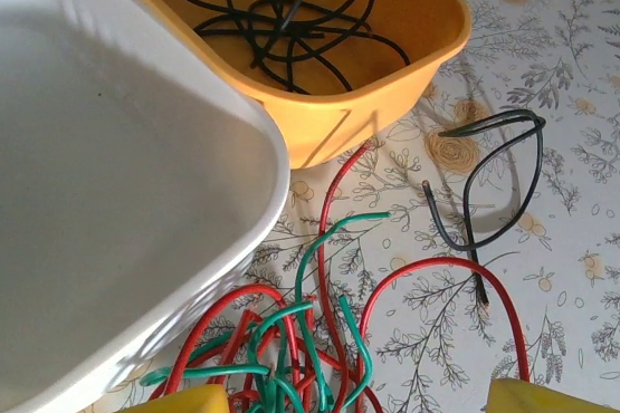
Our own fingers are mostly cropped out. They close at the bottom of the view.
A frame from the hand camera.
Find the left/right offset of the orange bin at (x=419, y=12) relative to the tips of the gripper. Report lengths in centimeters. Right: 4.1 cm
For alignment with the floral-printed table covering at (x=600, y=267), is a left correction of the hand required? No
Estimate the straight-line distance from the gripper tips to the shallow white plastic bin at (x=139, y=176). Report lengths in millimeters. 182 mm
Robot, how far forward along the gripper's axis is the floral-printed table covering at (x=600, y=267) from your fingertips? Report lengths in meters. 0.166 m
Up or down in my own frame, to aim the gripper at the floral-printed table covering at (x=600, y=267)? Down
